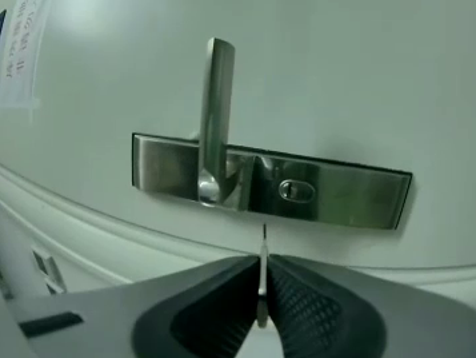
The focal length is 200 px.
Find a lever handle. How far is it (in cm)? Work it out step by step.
Location: (215, 190)
Edge pixels: (213, 205), (218, 39)
Apparent size = √((218 − 213)² + (205 − 39)²) = 166 px
Physical size ≈ 12.9 cm
Depth = focal length × physical size ÷ apparent size = 200 × 12.9 ÷ 166 = 15.5 cm
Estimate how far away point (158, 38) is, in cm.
19.8
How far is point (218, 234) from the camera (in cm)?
23.3
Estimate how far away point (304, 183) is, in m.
0.20
